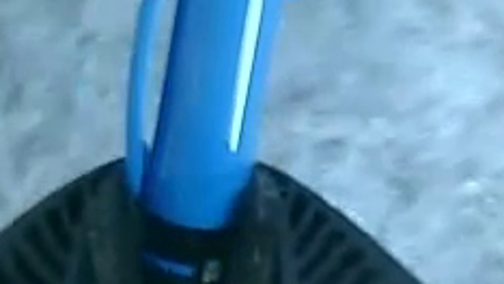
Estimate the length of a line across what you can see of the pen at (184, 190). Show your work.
Real size ≈ 1.5 cm
Endpoints: (128, 181), (240, 200)
Apparent size = √((240 - 128)² + (200 - 181)²) = 114 px
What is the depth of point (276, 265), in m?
0.11
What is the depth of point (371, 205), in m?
0.16
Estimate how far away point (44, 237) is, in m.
0.11
